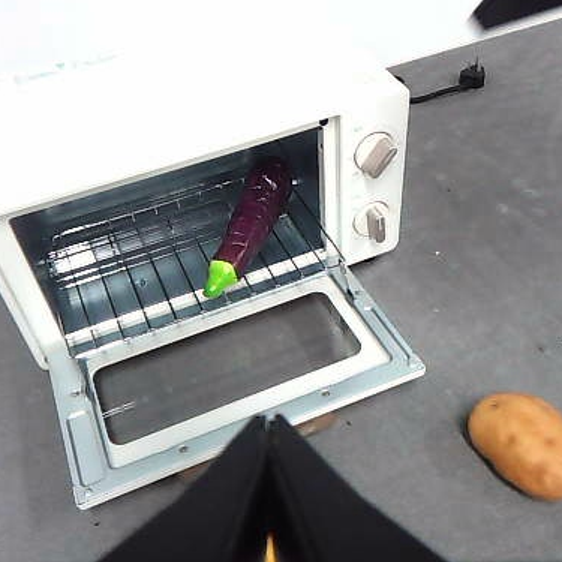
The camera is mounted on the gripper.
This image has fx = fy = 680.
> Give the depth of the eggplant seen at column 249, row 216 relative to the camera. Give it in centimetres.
Around 61 centimetres.
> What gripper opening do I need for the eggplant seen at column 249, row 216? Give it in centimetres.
4 centimetres or so.
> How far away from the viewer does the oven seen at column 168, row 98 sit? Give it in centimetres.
The oven seen at column 168, row 98 sits about 57 centimetres away.
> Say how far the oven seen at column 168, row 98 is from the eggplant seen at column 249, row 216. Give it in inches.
5 inches
